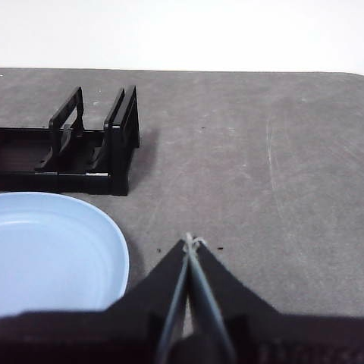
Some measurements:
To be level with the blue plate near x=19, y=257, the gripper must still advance 12.2 cm.
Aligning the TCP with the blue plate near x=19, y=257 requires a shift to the left.
